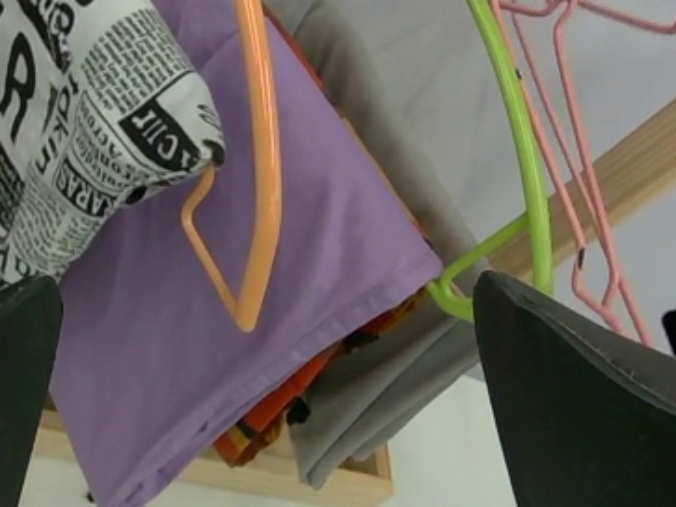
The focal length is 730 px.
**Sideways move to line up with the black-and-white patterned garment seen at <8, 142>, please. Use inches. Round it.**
5 inches left.

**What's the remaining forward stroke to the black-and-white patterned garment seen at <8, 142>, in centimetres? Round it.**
18 centimetres.

